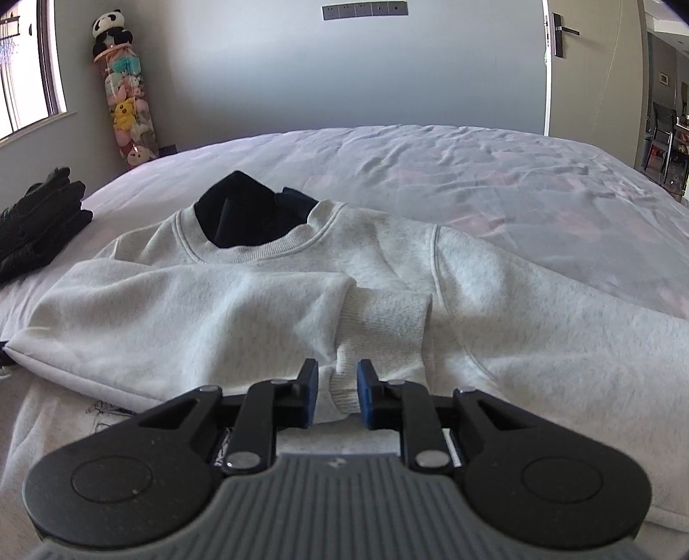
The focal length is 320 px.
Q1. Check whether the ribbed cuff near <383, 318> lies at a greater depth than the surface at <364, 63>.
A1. no

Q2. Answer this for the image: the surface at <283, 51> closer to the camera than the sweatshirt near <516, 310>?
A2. no

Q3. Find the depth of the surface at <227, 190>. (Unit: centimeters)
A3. approximately 34.9 centimeters

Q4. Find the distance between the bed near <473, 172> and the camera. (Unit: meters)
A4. approximately 0.499 meters

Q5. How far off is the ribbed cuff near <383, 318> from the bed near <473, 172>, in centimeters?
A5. approximately 42.7 centimeters

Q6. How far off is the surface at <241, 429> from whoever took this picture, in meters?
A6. approximately 0.067 meters

